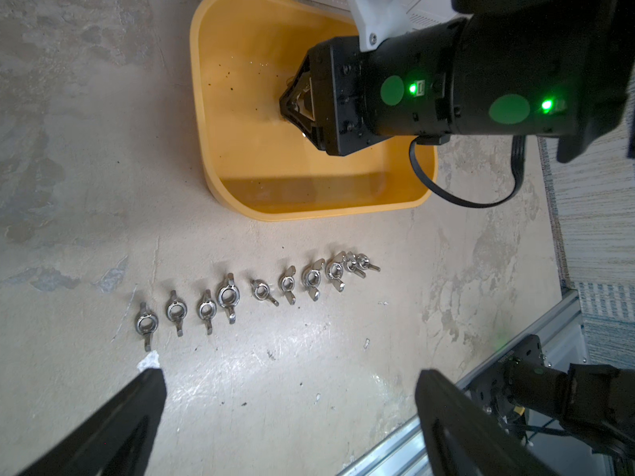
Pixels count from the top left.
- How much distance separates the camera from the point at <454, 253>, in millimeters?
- 413 mm
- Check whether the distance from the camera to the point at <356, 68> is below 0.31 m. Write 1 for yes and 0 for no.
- 1
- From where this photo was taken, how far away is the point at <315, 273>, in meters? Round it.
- 0.28 m
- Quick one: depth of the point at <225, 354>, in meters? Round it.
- 0.23 m
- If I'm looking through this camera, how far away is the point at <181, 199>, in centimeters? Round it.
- 22 cm
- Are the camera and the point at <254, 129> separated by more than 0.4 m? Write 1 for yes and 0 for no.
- 0
